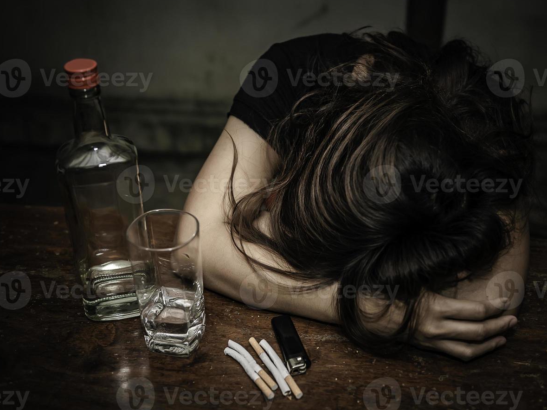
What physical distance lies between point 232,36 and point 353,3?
43 cm

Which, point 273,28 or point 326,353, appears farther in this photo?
point 273,28

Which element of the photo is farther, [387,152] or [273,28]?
[273,28]

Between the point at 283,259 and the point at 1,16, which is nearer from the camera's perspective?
the point at 283,259

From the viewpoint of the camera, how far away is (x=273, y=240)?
90 centimetres

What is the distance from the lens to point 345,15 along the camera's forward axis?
1713mm

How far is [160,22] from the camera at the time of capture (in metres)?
1.83

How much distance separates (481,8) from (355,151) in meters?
1.14

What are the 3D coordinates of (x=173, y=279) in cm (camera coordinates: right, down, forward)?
(-15, 11, 80)

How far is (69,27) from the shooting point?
1.92 metres

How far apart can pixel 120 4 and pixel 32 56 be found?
0.45 meters

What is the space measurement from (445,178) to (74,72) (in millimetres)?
530

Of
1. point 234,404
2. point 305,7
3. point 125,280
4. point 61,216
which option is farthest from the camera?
point 305,7

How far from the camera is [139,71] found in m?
1.93

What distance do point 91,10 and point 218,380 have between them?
1.57 metres

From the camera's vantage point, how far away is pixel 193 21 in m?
1.80

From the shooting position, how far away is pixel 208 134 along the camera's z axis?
1.99 meters

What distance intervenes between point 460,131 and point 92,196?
581 millimetres

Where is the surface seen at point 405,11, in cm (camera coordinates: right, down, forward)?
(44, -64, 170)

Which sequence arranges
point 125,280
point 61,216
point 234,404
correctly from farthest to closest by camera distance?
1. point 61,216
2. point 125,280
3. point 234,404

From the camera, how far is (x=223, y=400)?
2.35 feet

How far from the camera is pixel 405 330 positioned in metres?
0.77

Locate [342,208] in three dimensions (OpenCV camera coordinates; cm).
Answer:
(10, 1, 78)
